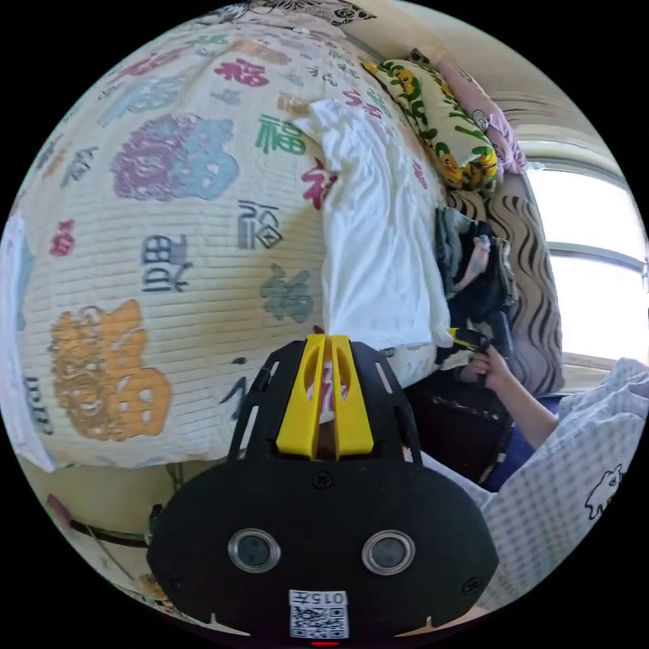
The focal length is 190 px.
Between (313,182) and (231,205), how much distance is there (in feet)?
0.435

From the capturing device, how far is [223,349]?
193mm

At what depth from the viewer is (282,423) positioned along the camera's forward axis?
0.223ft

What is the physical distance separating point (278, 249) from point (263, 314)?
0.268ft

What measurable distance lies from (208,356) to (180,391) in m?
0.052

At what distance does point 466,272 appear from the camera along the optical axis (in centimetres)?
52.5

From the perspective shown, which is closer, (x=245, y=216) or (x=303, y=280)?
(x=245, y=216)

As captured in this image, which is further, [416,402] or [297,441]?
[416,402]

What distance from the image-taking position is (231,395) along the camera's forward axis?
0.200 metres

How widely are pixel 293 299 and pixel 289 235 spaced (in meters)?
0.083

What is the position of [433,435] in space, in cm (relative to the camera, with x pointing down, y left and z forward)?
(35.5, -36.4, 53.7)

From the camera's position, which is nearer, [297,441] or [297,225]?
[297,441]

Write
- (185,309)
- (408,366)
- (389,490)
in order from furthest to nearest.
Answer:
(408,366), (185,309), (389,490)

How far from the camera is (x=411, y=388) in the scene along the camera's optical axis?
2.153 feet

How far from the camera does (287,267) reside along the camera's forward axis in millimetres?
227

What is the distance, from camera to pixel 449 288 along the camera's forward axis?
21.92 inches

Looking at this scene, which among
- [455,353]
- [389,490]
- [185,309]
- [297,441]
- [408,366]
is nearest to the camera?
[389,490]

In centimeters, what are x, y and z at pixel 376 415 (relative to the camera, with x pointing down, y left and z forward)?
(3.4, -2.0, 7.1)

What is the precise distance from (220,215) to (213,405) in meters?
0.216

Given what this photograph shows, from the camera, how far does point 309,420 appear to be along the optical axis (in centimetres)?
7.0

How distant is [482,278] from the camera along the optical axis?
0.502 m

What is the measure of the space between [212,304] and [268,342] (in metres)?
0.079

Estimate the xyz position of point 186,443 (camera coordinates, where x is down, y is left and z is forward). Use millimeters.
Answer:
(133, 166, 164)
